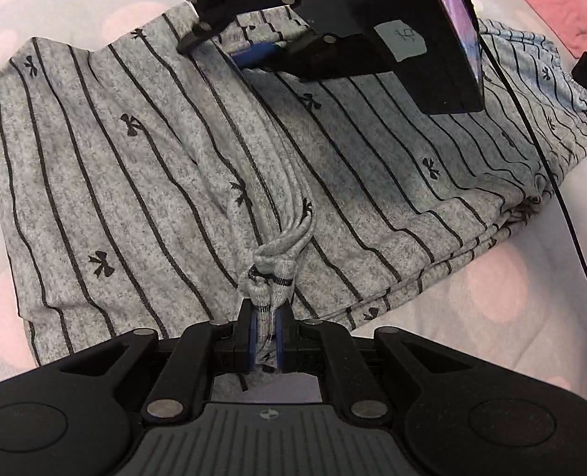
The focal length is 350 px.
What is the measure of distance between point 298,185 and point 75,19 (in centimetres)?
28.0

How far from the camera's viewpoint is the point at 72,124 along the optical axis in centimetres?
18.6

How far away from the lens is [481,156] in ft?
0.84

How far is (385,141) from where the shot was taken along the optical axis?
239mm

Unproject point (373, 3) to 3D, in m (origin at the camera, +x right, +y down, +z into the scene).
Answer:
(0.030, -0.082, 0.100)

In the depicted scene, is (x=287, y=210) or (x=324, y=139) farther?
(x=324, y=139)

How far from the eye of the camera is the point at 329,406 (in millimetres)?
63

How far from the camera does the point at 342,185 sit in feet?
0.72

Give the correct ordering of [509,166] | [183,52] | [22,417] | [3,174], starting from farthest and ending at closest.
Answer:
[509,166], [183,52], [3,174], [22,417]

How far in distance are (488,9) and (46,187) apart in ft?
1.90

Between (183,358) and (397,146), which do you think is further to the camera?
(397,146)

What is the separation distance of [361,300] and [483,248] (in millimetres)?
107

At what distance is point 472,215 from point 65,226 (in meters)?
0.26

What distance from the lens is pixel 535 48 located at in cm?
34.8

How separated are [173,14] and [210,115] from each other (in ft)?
0.37

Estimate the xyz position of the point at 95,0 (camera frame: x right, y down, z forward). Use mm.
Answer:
(-198, -242, 249)

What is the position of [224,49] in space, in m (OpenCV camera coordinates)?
(-0.051, -0.144, 0.234)

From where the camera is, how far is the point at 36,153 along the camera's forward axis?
0.17m

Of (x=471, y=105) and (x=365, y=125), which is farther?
(x=365, y=125)

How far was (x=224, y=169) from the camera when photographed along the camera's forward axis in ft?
0.63

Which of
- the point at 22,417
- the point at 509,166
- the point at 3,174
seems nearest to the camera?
the point at 22,417

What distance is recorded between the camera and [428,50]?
113 mm

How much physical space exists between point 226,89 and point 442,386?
21.1cm
